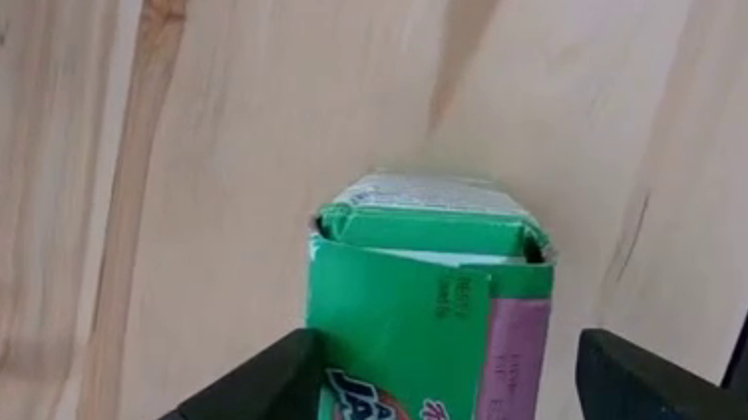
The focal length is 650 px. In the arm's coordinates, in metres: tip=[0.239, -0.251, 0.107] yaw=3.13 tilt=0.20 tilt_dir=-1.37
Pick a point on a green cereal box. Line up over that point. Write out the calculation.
Green cereal box: at (432, 255)
Spot straight below the gripper: (459, 360)
Error right in the picture ~ -0.005 m
Error up in the picture ~ 0.019 m
Picture right, in the arm's axes = (cos(yaw), sin(yaw)) = (cos(3.13), sin(3.13)) = (-1.000, 0.012)
Picture up, in the arm's axes = (-sin(yaw), cos(yaw)) = (-0.012, -1.000)
Move = error right * picture right + error up * picture up = -0.005 * (-1.000, 0.012) + 0.019 * (-0.012, -1.000) = (0.005, -0.019) m
Target = tip + move = (0.239, -0.251) + (0.005, -0.019) = (0.244, -0.270) m
Distance to move = sqrt(0.005**2 + (-0.019)**2) = 0.01965 m
Lined up already (within 0.02 m)? 0.01965 < 0.02, so yes
